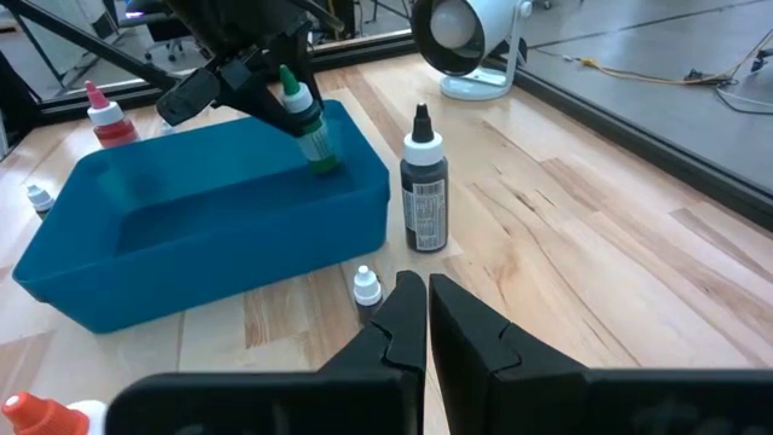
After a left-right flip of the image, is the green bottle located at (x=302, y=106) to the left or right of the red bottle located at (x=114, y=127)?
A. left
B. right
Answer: A
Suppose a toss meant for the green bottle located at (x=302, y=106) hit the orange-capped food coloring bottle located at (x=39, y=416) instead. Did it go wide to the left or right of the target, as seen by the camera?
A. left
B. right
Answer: A
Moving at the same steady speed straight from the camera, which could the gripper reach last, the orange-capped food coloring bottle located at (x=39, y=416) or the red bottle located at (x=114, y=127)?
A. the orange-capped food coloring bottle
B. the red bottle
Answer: B
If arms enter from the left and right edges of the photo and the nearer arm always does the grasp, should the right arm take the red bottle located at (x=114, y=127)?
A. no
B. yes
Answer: A
